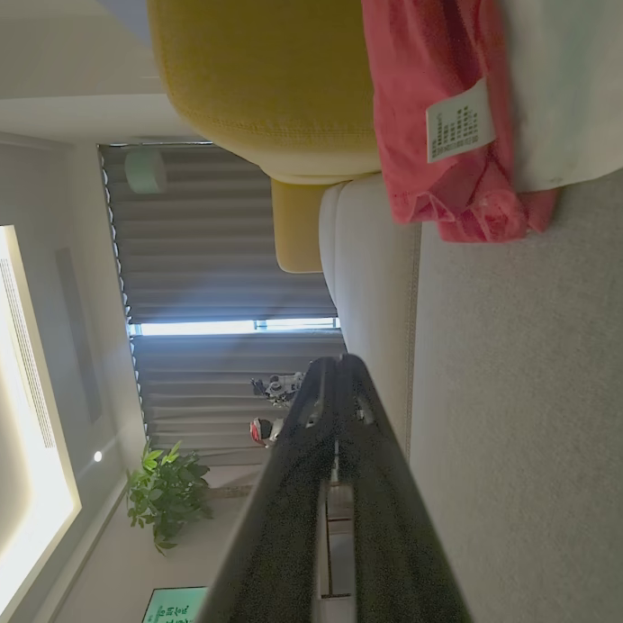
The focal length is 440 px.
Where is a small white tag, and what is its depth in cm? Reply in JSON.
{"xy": [462, 130], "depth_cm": 18.1}
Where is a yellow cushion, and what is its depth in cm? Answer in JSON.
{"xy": [257, 36], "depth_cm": 49.2}
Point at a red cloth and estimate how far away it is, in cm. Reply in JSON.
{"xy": [434, 31], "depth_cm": 17.4}
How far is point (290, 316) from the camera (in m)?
4.01
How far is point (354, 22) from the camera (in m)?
0.49
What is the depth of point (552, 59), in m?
0.16
